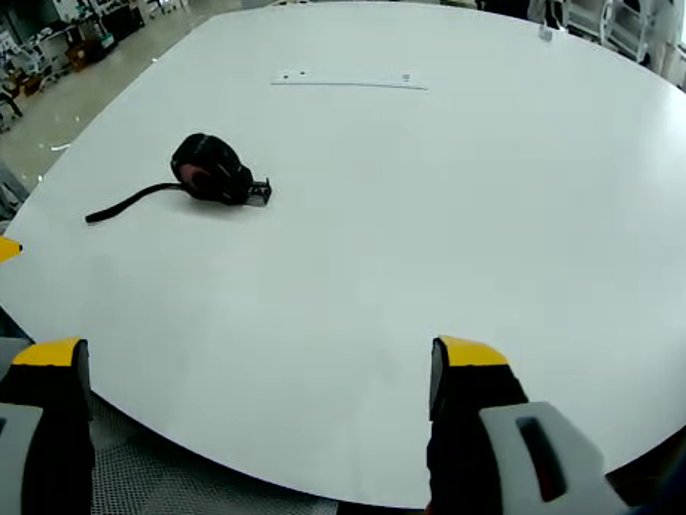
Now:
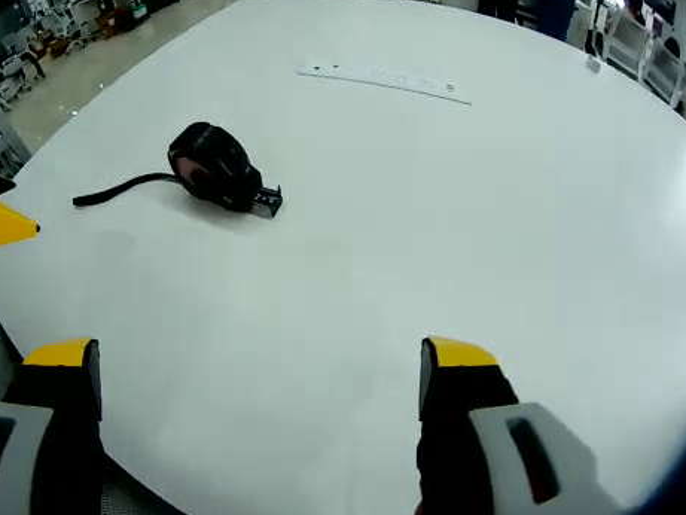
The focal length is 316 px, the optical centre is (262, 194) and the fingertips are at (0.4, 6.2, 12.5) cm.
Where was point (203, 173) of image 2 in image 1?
[204, 174]
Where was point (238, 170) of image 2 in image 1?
[233, 169]
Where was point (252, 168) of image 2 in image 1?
[243, 167]
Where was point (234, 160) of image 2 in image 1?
[228, 161]
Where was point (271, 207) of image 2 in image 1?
[263, 196]
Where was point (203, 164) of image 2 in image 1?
[203, 167]
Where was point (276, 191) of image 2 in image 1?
[265, 182]
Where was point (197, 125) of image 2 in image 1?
[193, 136]
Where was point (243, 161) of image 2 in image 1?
[235, 161]
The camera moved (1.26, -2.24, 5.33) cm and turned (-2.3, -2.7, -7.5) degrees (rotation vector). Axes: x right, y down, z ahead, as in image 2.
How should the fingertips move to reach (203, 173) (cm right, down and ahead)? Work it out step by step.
Match in image 1: (204, 174)
Lens distortion: small
Without the rotation = (204, 174) rotated by (2.3, 2.7, 7.5) degrees = (223, 155)
Shift in x = 223 - 203 = 20 px
Pixels from centre = 223 - 262 = -39 px
Depth = (focal length * move right - pixels from centre * move ahead) / shift = (316 * 1.26 - (-39) * 5.33) / 20 = (398.16 - (-207.87)) / 20 = 606.03 / 20 = 30.3 cm
Right of the camera: about -5.8 cm
Down from the camera: about -2.1 cm
From the fingertips = (right, down, depth) - fingertips = (-5.8, -2.1, 30.3) - (0.4, 6.2, 12.5) = (-6.2, -8.3, 17.8) cm
If I closed now, would that point be between the fingertips? no
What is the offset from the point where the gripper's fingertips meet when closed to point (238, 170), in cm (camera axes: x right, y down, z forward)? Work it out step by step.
Match in image 1: (233, 169)
Lens distortion: small
Without the rotation = (233, 169) rotated by (2.3, 2.7, 7.5) degrees = (252, 154)
Shift in y = 154 - 170 = -16 px
Pixels from centre = 154 - 194 = -40 px
Depth = (focal length * move down - pixels from centre * move ahead) / shift = (316 * (-2.24) - (-40) * 5.33) / (-16) = (-707.84 - (-213.2)) / (-16) = -494.64 / (-16) = 30.9 cm
Right of the camera = (x - centre x) * depth / focal length = (238 - 262) * 30.9 / 316 = -2.3 cm
Down from the camera = (y - centre y) * depth / focal length = (170 - 194) * 30.9 / 316 = -2.3 cm
From the fingertips = (right, down, depth) - fingertips = (-2.3, -2.3, 30.9) - (0.4, 6.2, 12.5) = (-2.7, -8.5, 18.4) cm
If I closed now, would that point be between the fingertips? no
